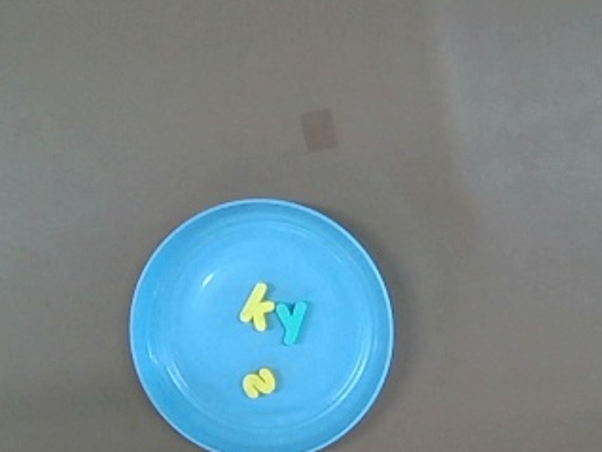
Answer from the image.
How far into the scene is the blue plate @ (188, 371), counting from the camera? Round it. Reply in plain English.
Looks like 57cm.
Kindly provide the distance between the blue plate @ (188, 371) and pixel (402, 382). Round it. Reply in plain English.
Looks like 17cm.
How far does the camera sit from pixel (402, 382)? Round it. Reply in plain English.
56cm, roughly.
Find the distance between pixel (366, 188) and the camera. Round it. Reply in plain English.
Close to 56cm.
